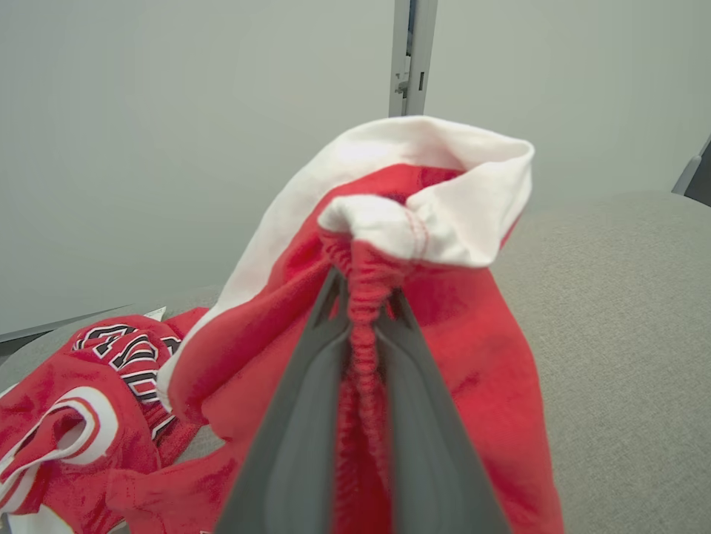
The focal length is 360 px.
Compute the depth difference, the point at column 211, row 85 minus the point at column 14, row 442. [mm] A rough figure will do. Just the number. 339
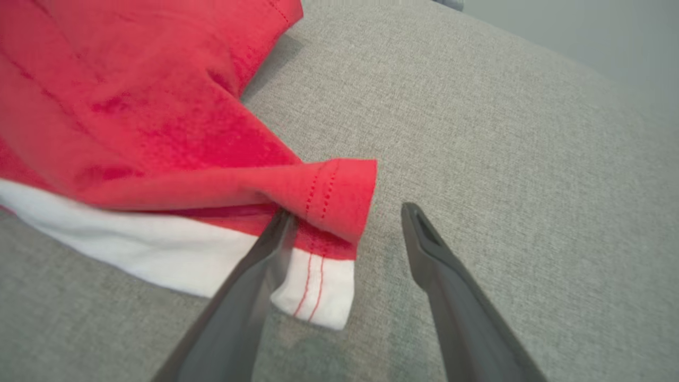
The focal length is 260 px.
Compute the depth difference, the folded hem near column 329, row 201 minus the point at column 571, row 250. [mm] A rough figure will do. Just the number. -53
